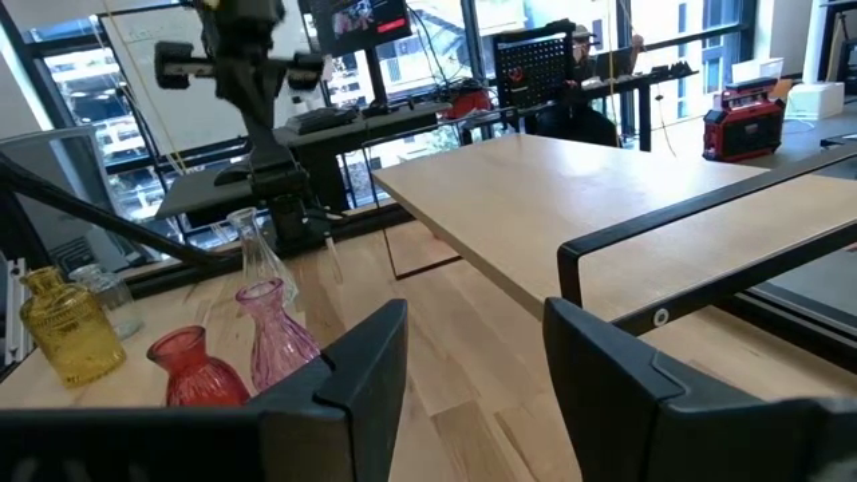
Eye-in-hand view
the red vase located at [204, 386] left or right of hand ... left
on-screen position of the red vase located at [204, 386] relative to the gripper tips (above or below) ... below
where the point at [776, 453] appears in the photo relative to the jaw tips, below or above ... below
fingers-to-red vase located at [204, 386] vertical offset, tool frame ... 0.140 m down
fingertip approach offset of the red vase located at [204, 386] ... 0.145 m
